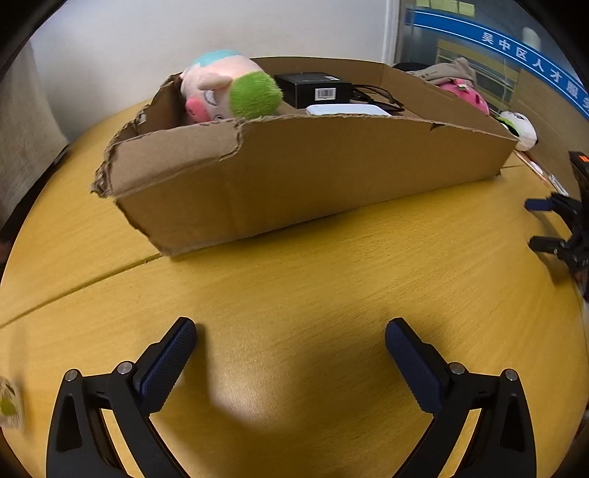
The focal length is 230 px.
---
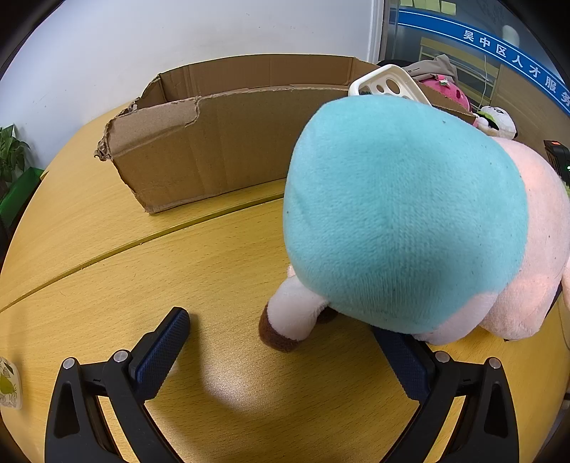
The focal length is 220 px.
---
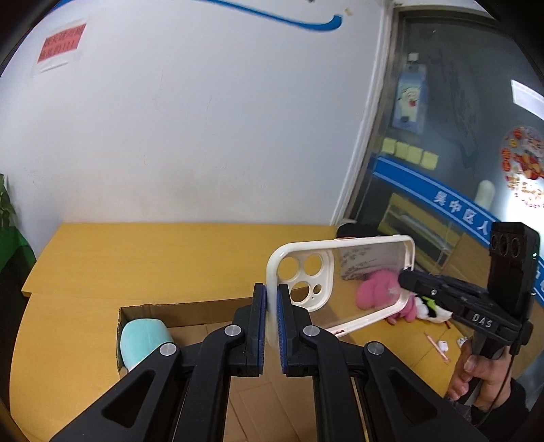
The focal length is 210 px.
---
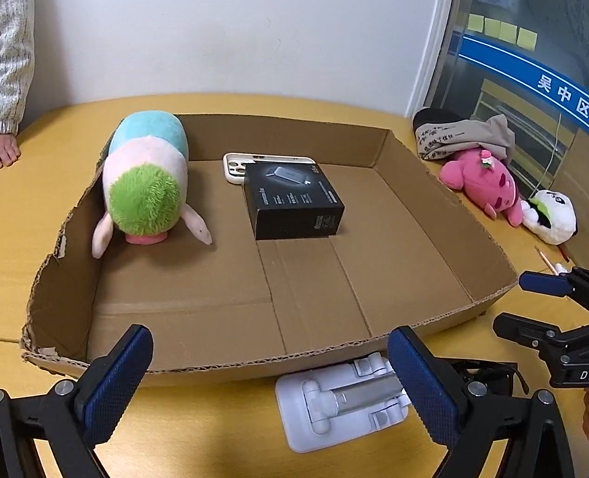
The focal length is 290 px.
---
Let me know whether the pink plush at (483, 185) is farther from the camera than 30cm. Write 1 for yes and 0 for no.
1
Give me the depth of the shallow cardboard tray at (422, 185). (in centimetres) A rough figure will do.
40cm
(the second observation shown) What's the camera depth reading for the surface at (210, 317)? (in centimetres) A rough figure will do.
14cm
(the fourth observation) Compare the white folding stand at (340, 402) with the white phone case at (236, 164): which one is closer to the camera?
the white folding stand
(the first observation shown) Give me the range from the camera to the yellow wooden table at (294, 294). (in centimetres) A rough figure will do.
12cm
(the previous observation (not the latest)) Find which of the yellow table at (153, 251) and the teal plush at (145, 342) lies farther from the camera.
the yellow table
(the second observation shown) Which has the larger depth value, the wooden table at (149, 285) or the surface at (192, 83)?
the surface at (192, 83)
